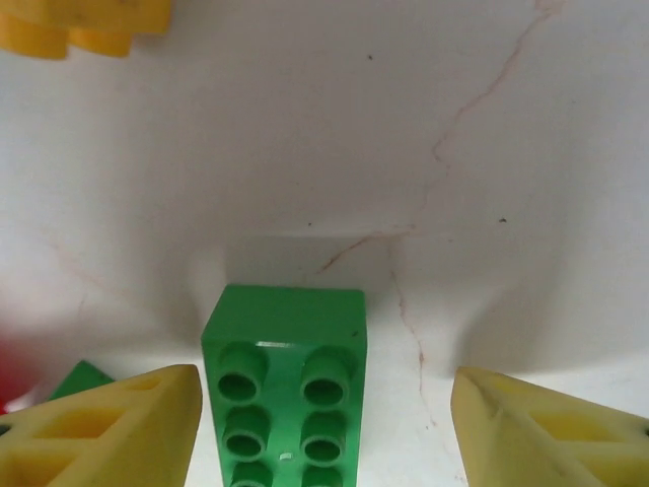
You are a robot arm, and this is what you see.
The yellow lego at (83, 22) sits 5.1 centimetres from the camera.
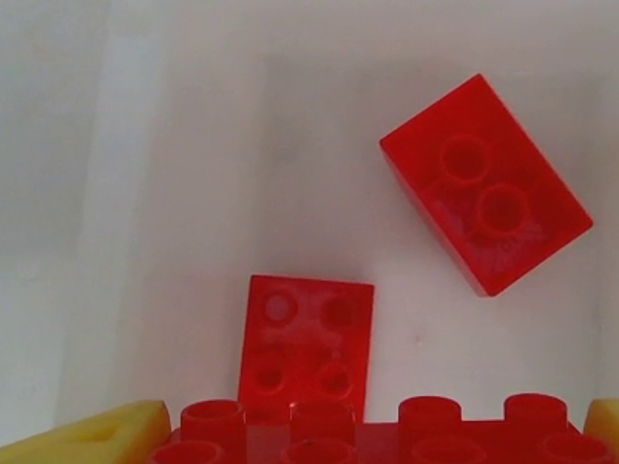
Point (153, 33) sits 12.2 centimetres from the camera.
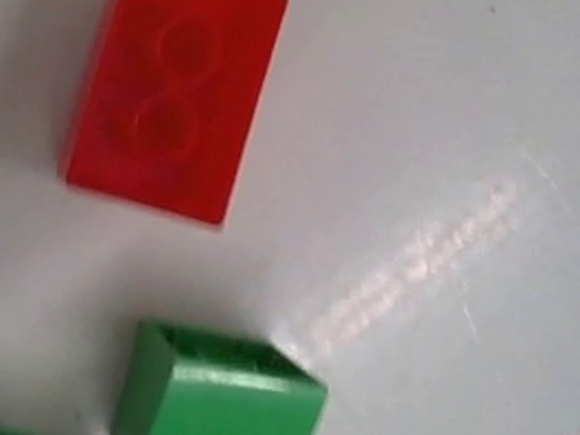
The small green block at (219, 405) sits 16.3 centimetres from the camera.
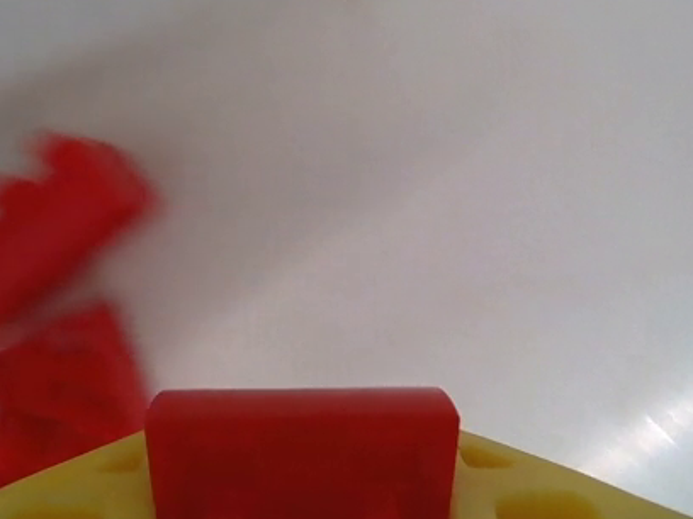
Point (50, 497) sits 7.1 centimetres from the camera.
